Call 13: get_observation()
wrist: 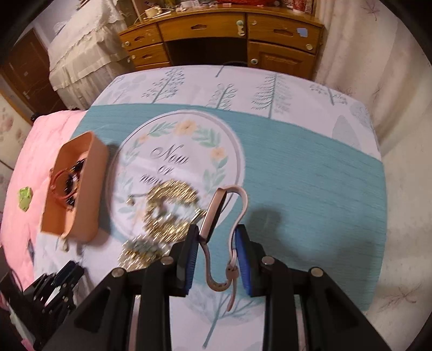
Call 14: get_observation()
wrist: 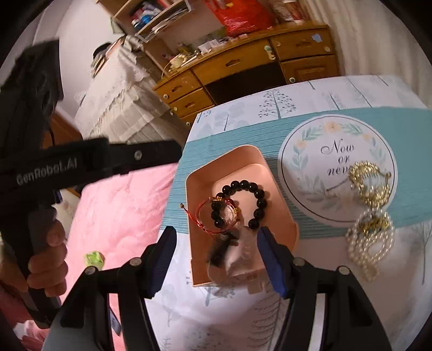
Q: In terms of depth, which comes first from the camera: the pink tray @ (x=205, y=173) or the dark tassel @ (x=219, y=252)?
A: dark tassel
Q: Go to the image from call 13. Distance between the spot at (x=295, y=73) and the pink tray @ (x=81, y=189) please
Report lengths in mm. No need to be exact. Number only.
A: 952
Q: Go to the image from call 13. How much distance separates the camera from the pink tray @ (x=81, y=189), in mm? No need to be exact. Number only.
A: 169
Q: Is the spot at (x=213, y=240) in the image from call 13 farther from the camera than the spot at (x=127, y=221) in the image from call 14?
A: nope
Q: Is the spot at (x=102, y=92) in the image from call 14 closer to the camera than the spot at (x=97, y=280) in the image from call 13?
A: nope
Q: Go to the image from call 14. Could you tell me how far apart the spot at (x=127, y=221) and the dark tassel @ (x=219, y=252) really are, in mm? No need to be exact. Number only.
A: 578
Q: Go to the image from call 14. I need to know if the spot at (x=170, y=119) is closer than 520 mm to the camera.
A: nope
